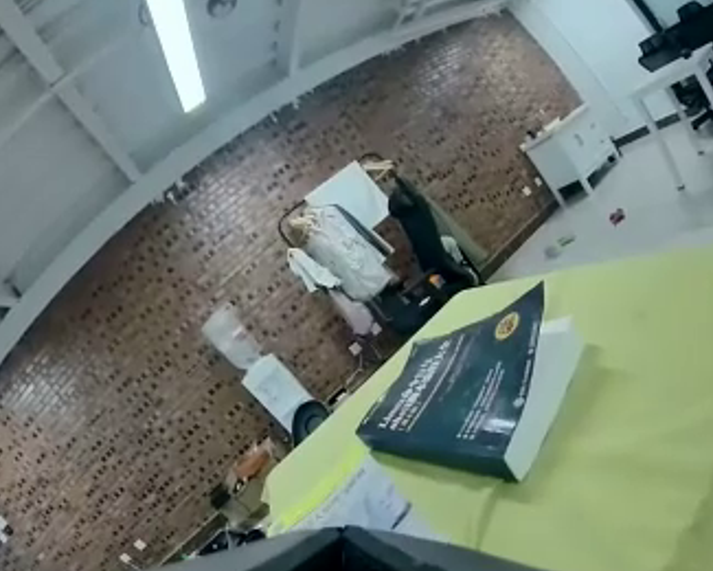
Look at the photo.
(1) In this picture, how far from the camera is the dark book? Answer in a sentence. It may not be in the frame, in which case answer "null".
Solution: Relative to the camera, the dark book sits at a depth of 1.0 feet.
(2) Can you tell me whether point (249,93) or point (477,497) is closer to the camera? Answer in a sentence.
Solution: Weighing point (249,93) against point (477,497) for camera distance, the nearer is point (477,497).
